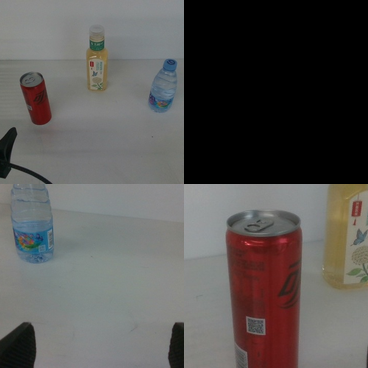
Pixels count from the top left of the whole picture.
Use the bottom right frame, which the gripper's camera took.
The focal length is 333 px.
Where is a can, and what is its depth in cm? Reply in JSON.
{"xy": [263, 302], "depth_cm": 23.2}
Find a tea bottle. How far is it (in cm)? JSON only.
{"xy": [356, 221], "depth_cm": 38.7}
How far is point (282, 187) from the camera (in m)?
0.518
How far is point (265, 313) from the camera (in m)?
0.238
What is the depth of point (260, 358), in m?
0.264
